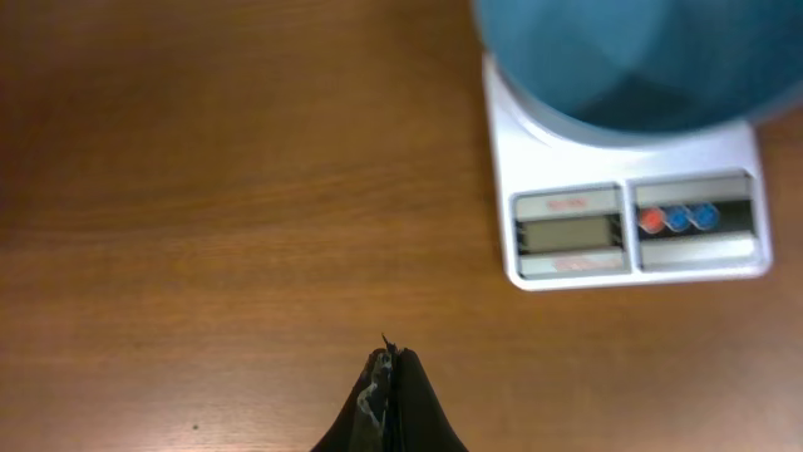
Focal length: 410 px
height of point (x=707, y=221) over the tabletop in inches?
0.7 inches
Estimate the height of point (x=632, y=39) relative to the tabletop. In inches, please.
1.4 inches
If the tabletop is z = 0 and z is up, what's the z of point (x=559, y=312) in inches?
0.0 inches
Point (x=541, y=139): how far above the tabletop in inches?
1.0 inches
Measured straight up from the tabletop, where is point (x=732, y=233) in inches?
0.7 inches
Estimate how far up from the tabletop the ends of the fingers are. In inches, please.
7.7 inches
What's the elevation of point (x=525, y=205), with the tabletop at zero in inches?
0.8 inches
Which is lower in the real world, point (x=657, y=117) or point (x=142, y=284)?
point (x=142, y=284)
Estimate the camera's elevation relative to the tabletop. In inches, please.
11.5 inches
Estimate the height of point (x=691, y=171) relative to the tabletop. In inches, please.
0.9 inches
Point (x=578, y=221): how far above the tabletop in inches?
0.8 inches
